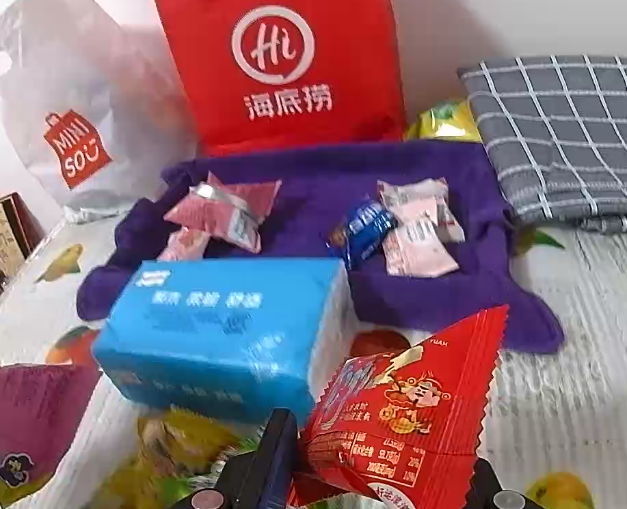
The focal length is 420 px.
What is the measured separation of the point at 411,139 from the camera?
428 millimetres

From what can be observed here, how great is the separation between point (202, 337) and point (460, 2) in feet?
1.532

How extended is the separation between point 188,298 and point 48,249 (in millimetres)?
391

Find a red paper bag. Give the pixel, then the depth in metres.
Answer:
(282, 48), 0.381 metres

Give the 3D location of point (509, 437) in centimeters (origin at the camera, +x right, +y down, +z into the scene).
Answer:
(10.5, 9.7, 19.3)

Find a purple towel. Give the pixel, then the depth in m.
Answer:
(308, 177), 0.450 m

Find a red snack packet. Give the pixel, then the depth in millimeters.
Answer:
(404,408), 84 millimeters

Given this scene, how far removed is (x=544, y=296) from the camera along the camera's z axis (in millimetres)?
263

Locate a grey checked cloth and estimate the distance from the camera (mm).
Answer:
[610,136], 344 mm

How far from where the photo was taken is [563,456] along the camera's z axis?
0.175 metres

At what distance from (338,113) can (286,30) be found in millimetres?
103

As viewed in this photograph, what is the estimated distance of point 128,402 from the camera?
0.891 ft

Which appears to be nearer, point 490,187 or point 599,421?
point 599,421

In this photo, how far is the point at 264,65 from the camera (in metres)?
0.397

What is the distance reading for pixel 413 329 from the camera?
267 mm

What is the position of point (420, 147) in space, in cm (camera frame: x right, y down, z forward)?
(10.5, -11.0, 40.7)

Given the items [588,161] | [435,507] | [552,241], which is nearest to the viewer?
[435,507]

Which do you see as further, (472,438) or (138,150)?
(138,150)

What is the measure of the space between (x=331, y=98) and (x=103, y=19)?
29.4 centimetres

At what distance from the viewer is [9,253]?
76.8 cm

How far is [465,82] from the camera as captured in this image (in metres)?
0.418
